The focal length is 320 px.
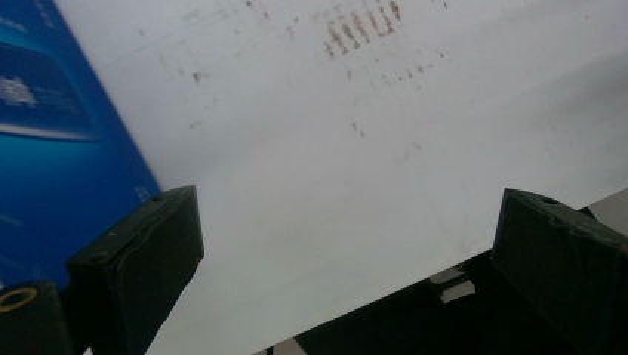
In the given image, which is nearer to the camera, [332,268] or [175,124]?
[175,124]

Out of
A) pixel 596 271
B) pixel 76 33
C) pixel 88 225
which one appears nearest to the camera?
pixel 596 271

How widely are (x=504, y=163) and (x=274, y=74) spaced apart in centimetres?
22.5

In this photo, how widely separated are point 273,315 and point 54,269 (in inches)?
7.81

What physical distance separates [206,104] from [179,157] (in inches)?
2.10

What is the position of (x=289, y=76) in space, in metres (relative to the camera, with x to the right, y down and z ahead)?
(-0.022, -0.089, 0.281)

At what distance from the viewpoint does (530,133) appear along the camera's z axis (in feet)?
0.967

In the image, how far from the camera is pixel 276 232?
0.984ft

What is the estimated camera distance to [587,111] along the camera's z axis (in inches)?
11.55

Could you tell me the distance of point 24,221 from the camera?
0.153m

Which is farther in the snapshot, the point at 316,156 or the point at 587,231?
the point at 316,156

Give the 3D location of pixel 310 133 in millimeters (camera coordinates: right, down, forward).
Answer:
(-4, -39, 288)

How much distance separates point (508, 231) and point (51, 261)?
7.84 inches

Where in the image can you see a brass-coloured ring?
(17, 301)

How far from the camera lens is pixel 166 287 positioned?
79 millimetres

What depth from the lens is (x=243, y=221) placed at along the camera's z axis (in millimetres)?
297

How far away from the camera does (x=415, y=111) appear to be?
0.288 meters

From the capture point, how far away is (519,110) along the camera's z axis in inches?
11.47
